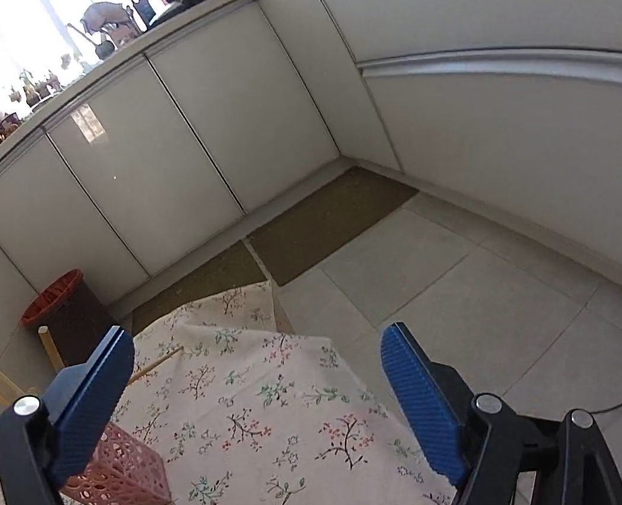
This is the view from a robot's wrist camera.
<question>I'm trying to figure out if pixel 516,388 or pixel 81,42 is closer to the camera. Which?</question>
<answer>Pixel 516,388.</answer>
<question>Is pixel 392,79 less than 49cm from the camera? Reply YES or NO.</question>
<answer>NO.</answer>
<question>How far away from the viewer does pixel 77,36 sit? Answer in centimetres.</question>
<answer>About 124.8cm.</answer>
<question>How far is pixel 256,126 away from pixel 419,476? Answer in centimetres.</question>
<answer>About 110.7cm.</answer>
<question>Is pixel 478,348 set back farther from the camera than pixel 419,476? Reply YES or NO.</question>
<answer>YES.</answer>
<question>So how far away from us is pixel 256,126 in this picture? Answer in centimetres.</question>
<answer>About 113.9cm.</answer>
